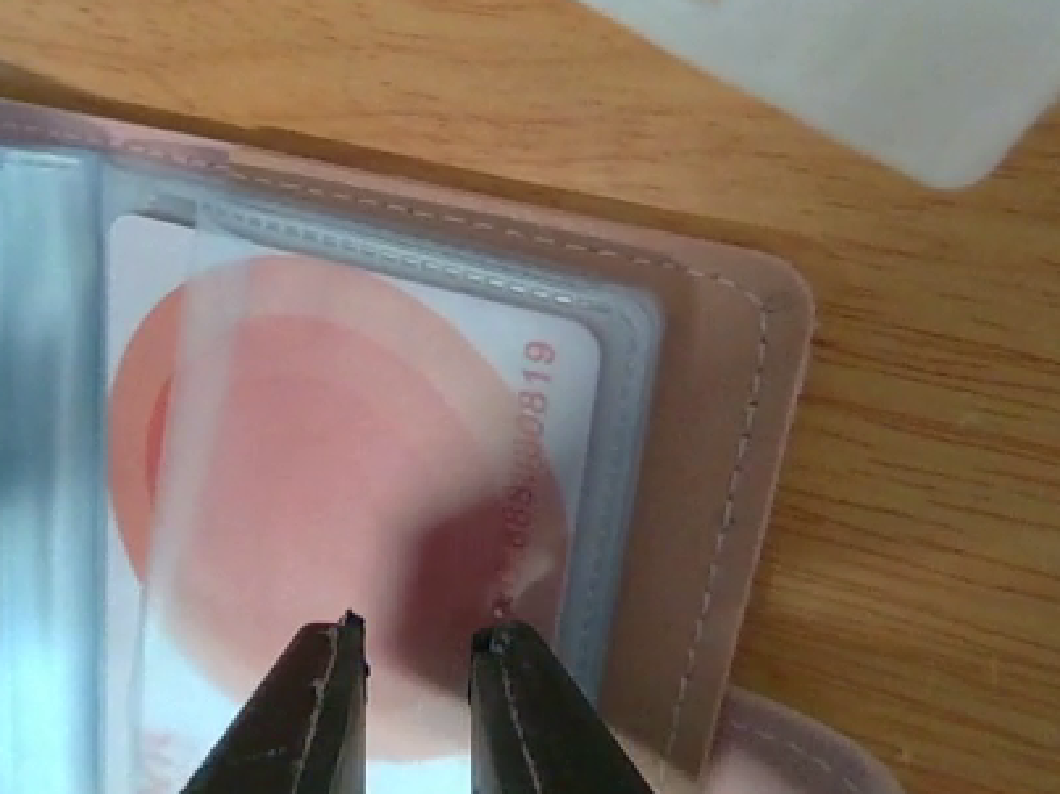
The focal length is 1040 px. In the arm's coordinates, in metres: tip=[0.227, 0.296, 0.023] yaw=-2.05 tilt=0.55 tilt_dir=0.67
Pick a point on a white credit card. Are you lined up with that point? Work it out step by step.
White credit card: at (393, 429)
Going straight down, the gripper lands at: (445, 648)
Gap right in the image: about -0.006 m
Gap up in the image: about 0.022 m
Image right, in the arm's axes = (cos(yaw), sin(yaw)) = (cos(-2.05), sin(-2.05)) = (-0.461, -0.887)
Image up, in the arm's axes = (-sin(yaw), cos(yaw)) = (0.887, -0.461)
Move = gap right * image right + gap up * image up = -0.006 * (-0.461, -0.887) + 0.022 * (0.887, -0.461) = (0.022, -0.005) m
Goal = tip + move = (0.227, 0.296) + (0.022, -0.005) = (0.249, 0.291) m
Length of the move = sqrt(0.022^2 + (-0.005)^2) = 0.023 m
Lined up (within 0.02 m)? 0.023 >= 0.02, so no
